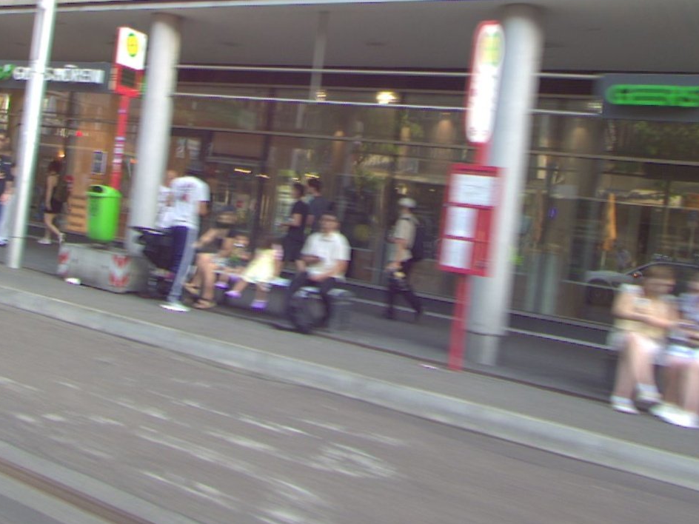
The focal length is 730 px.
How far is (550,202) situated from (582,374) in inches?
127

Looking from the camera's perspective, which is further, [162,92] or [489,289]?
[162,92]

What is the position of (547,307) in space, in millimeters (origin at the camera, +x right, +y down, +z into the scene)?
(2931, 636, 11200)

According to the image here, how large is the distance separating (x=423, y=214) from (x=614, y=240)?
2.90 m

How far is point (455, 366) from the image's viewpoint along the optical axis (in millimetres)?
7507

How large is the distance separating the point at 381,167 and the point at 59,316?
9501 millimetres

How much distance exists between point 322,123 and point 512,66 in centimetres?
704

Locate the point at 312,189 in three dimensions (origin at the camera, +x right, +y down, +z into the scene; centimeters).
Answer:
(-62, -114, 1186)

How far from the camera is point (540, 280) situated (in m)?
11.1

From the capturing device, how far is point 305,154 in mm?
14753

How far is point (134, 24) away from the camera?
35.8ft

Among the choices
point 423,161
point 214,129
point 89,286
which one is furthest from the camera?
point 214,129

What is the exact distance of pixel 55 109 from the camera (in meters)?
21.5

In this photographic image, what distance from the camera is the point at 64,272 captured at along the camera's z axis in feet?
32.5

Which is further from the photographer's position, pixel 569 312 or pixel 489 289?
pixel 569 312

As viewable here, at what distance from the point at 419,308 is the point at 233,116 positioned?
723 cm

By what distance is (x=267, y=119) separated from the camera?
1305 centimetres

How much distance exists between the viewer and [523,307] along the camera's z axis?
42.5 ft

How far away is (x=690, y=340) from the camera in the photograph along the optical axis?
22.7 ft

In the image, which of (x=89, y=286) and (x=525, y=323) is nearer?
(x=89, y=286)

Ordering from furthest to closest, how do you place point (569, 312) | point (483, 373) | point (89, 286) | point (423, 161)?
point (423, 161) > point (569, 312) > point (89, 286) > point (483, 373)

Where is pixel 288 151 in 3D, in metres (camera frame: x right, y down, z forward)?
(-1.42, -2.48, 16.81)

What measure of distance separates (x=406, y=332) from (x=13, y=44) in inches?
380
